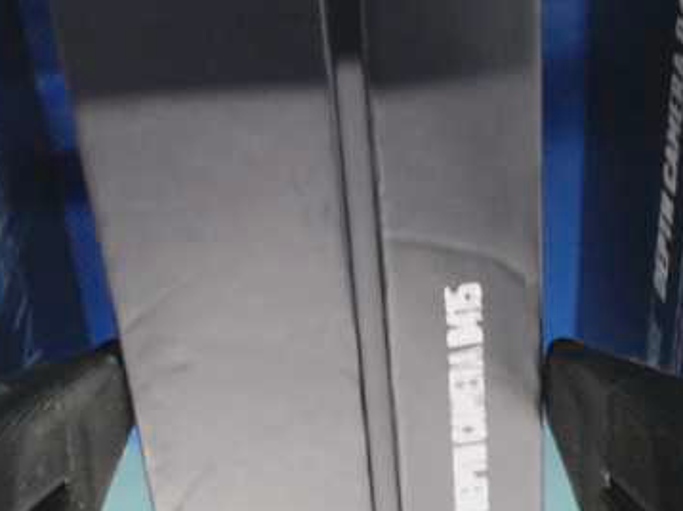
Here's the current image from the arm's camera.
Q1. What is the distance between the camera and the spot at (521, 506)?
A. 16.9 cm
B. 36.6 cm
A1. A. 16.9 cm

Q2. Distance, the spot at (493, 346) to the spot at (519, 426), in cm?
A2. 1.4 cm

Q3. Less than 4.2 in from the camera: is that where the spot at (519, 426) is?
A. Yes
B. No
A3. B. No

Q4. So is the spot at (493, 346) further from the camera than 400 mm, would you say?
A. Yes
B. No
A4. B. No

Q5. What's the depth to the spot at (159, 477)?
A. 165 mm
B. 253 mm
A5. A. 165 mm

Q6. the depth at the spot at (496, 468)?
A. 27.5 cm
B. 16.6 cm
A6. B. 16.6 cm

